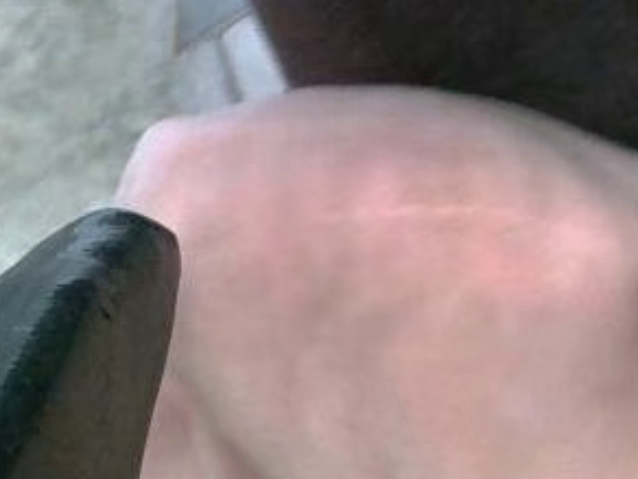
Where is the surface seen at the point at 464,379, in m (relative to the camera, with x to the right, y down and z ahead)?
(0.019, 0.018, 0.113)

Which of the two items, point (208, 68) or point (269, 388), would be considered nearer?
point (269, 388)

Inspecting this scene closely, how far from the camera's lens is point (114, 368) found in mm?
84

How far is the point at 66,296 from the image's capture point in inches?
3.08

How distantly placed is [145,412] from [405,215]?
0.134 ft

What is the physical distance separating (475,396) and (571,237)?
0.081ft

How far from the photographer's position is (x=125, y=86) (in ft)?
1.666

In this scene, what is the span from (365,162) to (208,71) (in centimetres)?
40.5

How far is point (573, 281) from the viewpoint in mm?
114

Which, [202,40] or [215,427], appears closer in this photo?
[215,427]

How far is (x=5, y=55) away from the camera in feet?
1.696

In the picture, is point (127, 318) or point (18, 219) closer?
point (127, 318)

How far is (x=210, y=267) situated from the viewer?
0.398 ft

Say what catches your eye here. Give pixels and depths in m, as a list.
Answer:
- pillow (455,331): 0.113 m

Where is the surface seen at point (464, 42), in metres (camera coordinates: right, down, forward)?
(0.025, -0.035, 0.151)

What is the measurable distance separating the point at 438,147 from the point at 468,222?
0.013 meters

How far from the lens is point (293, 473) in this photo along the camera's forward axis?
11.8 centimetres

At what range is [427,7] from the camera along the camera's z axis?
0.467ft
